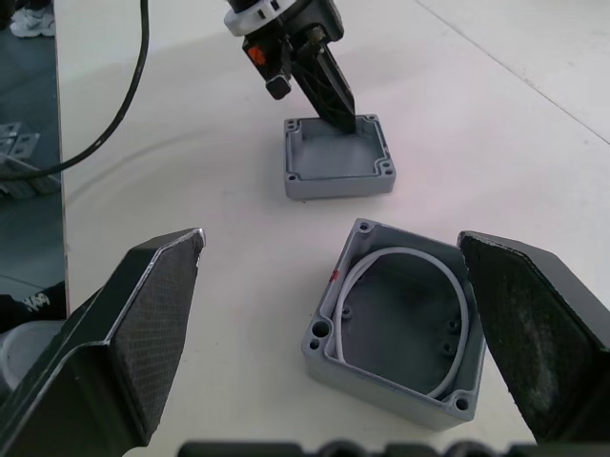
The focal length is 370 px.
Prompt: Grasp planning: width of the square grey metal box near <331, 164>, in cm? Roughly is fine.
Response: roughly 7 centimetres

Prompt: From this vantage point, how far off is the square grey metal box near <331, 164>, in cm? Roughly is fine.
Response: roughly 26 centimetres

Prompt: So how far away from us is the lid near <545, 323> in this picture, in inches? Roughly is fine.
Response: roughly 3 inches

